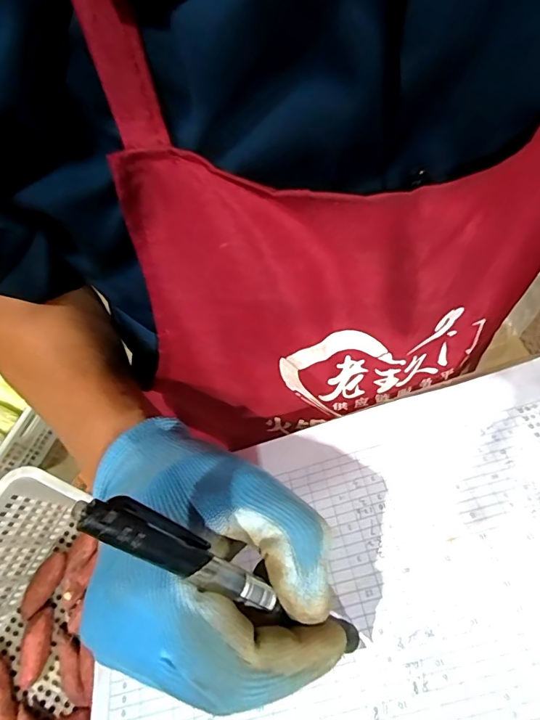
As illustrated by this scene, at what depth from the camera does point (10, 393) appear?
1.359 metres

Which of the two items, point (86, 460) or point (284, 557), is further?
point (86, 460)

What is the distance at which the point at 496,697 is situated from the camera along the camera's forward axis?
7.20 inches

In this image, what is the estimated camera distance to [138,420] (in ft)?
0.798

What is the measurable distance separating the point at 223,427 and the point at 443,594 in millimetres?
194

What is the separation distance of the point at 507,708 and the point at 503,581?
0.048 meters

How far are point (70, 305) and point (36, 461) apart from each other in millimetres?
1251

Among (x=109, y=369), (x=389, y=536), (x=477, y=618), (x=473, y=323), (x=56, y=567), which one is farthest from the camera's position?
(x=56, y=567)

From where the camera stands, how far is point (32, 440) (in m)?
1.318

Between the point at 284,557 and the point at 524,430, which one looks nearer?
the point at 284,557

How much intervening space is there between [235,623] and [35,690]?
1109 mm

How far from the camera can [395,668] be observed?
19.7 centimetres

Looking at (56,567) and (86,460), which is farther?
(56,567)

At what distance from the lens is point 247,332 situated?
0.255 m

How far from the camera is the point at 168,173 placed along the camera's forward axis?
0.179 meters

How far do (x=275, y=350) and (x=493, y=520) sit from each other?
0.144m

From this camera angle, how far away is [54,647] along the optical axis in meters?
0.974

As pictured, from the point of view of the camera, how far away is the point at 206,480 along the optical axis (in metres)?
0.196

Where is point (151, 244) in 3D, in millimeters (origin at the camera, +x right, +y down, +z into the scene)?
(-55, -54, 208)

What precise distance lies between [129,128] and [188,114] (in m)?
0.025

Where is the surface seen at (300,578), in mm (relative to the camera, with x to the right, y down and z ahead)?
(12, 83, 169)

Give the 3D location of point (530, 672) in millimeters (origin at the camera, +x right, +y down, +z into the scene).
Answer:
(108, 129, 184)

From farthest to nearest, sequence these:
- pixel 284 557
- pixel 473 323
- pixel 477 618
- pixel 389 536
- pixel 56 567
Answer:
pixel 56 567 → pixel 473 323 → pixel 389 536 → pixel 477 618 → pixel 284 557
